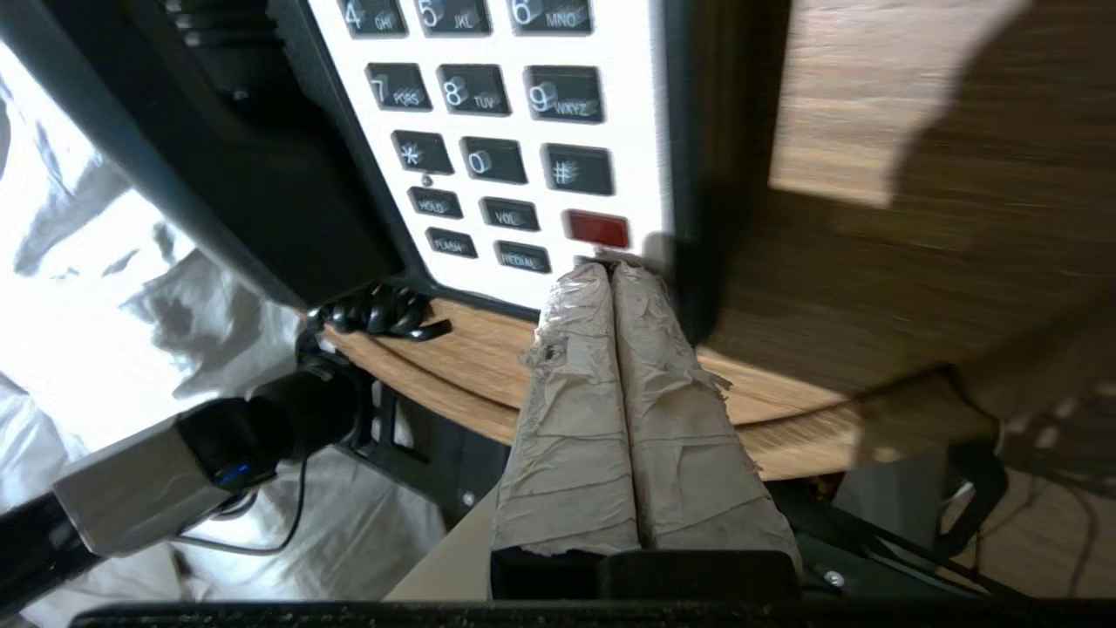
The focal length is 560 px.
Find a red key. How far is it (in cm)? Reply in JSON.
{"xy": [596, 228], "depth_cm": 12.2}
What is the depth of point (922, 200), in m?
0.110
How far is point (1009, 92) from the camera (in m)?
0.093
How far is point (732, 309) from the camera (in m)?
0.150
